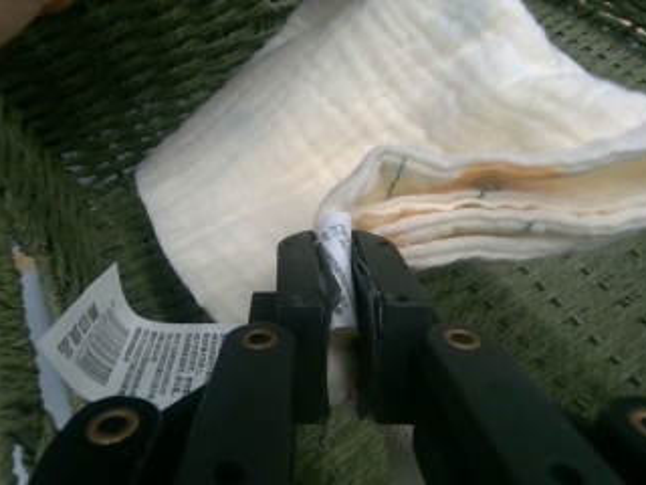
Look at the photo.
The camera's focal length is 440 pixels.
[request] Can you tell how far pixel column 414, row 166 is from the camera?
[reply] 4.6 inches or so.
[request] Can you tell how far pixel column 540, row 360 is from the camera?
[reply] 7.8 inches or so.
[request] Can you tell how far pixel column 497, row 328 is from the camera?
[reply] 8.1 inches or so.
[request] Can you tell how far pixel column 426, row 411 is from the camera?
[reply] 2.7 inches or so.
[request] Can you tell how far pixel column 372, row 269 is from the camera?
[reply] 3.3 inches or so.
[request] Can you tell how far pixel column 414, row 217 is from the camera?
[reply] 4.6 inches or so.
